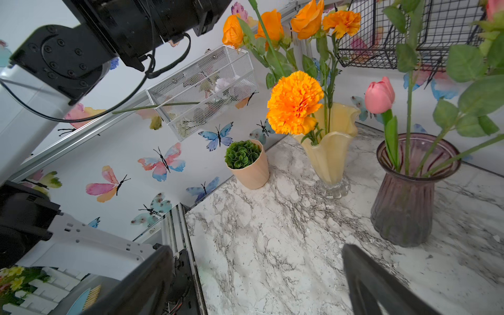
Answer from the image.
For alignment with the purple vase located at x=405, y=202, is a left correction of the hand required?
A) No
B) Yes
A
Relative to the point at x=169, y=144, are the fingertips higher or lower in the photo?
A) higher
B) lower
B
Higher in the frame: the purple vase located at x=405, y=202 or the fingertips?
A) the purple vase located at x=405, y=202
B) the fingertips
A
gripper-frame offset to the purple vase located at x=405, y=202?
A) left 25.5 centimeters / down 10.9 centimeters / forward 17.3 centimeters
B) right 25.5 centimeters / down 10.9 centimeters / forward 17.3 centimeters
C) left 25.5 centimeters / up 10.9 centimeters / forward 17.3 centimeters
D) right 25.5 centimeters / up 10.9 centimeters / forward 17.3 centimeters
B
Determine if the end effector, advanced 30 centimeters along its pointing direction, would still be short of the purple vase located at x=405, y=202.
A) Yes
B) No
B
